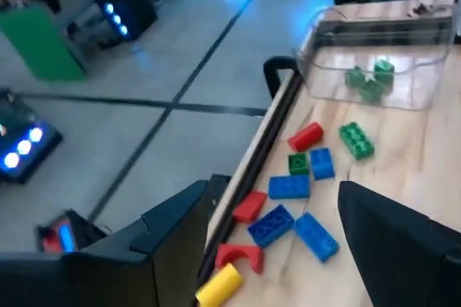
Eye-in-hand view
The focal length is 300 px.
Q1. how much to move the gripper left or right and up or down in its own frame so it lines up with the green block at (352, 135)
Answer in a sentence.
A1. Move the gripper 6.3 inches to the right and 4.1 inches down.

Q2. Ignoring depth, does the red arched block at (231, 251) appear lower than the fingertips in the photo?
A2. Yep.

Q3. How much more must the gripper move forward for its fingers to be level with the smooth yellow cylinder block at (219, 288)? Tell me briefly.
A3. Still 8.1 inches.

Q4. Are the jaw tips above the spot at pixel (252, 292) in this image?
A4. Yep.

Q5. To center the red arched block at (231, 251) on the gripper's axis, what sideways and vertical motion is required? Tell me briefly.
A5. Go 1.4 inches to the left and 9.0 inches down.

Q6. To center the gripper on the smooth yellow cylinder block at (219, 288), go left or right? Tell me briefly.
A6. Left for the smooth yellow cylinder block at (219, 288).

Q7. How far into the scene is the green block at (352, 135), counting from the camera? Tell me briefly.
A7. Its depth is about 19.6 inches.

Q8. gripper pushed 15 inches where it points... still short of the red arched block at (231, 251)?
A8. Nope

